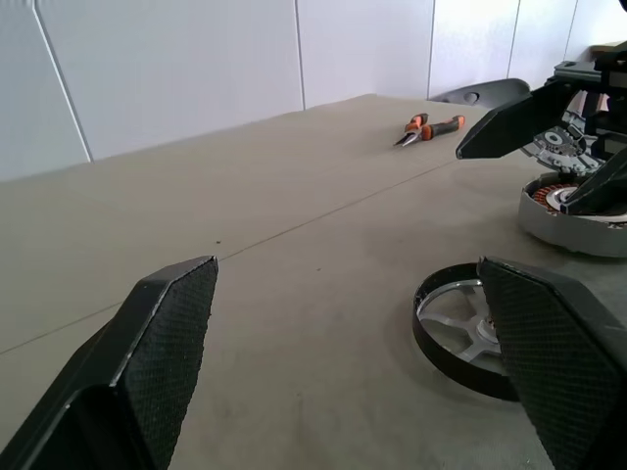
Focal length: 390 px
**Question:** Camera-to-point at (374, 194) range?
A: 23.0 inches
B: 14.8 inches
C: 35.6 inches
D: 9.6 inches
**Answer:** B

**Question:** Camera-to-point at (624, 96) range?
A: 5.3 inches
B: 7.8 inches
C: 11.3 inches
D: 3.7 inches
**Answer:** B

**Question:** Camera-to-point at (363, 410) range?
A: 4.4 inches
B: 6.7 inches
**Answer:** B

**Question:** Camera-to-point at (363, 220) range?
A: 7.6 inches
B: 12.9 inches
**Answer:** B

**Question:** Camera-to-point at (106, 342) range?
A: 1.8 inches
B: 2.5 inches
**Answer:** B

**Question:** Camera-to-point at (576, 444) range?
A: 4.8 inches
B: 2.6 inches
**Answer:** B

